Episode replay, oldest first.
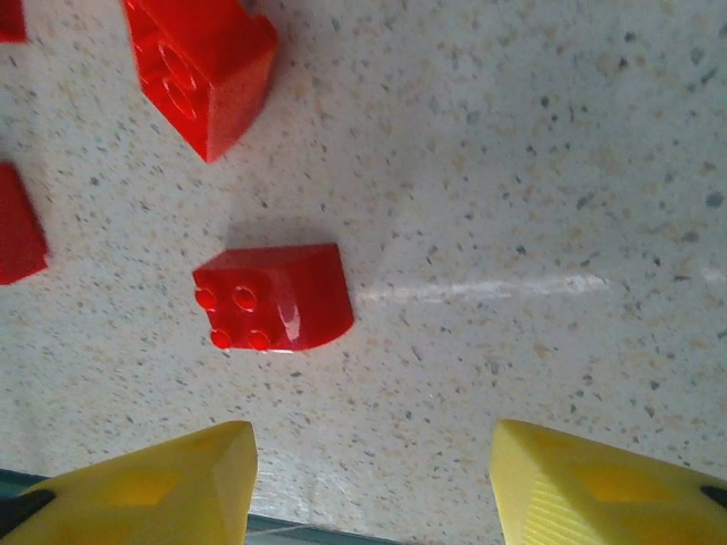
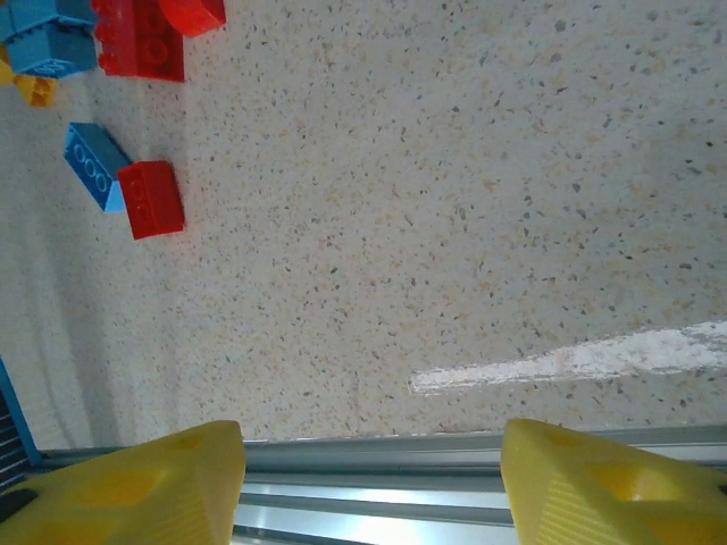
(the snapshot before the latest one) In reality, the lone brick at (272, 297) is 3.5 cm wide.
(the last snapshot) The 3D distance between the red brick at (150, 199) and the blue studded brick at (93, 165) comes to 7.4 cm.
